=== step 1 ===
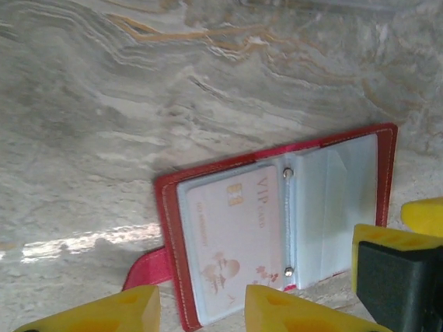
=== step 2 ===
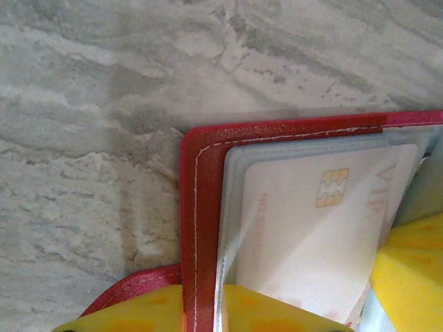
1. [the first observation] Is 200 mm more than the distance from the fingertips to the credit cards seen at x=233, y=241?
Yes
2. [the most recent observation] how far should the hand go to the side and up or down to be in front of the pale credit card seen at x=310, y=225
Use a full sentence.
To face the pale credit card seen at x=310, y=225 head-on, the hand should translate 31 mm right and 24 mm up.
